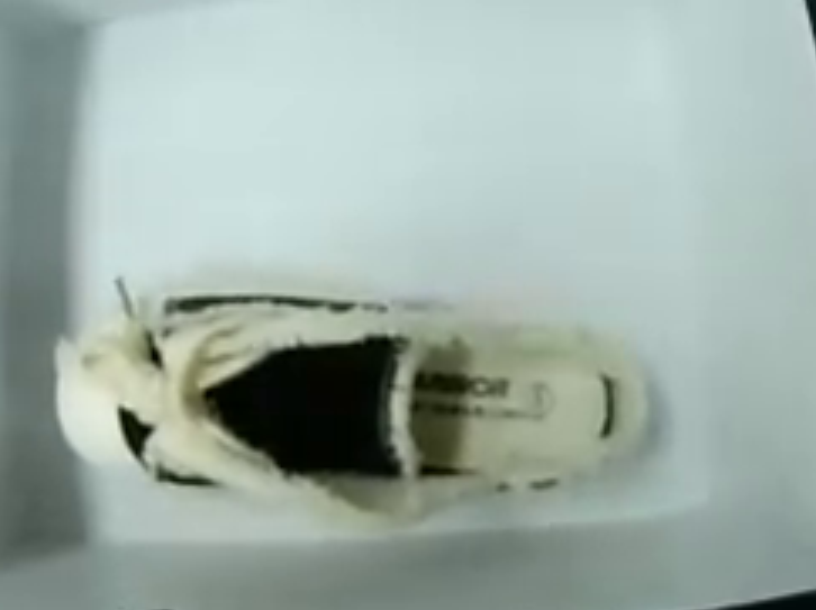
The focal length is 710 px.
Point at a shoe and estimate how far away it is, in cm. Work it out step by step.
Position in the image: (372, 412)
Endpoints: (339, 515), (360, 304)
Span in pixels = √((360 - 339)² + (515 - 304)²) = 212 px
Actual span ≈ 8.1 cm
Depth = focal length × actual span / span in pixels = 710 × 8.1 / 212 = 27.1 cm
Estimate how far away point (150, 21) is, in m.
0.338
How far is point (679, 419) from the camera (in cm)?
34.0
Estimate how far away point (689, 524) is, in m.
0.314
